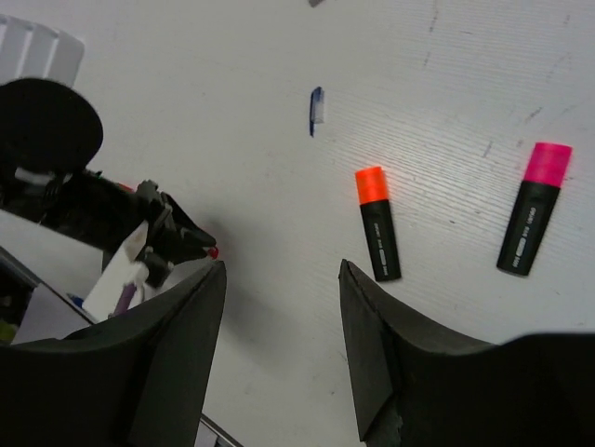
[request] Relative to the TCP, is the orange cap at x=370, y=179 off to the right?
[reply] Yes.
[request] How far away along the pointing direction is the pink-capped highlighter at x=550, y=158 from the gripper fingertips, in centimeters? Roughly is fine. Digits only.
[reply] 14
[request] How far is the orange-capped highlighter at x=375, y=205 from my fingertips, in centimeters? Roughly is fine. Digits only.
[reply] 20
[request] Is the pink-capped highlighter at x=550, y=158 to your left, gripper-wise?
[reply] No.
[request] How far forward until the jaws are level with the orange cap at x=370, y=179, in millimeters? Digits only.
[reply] 169
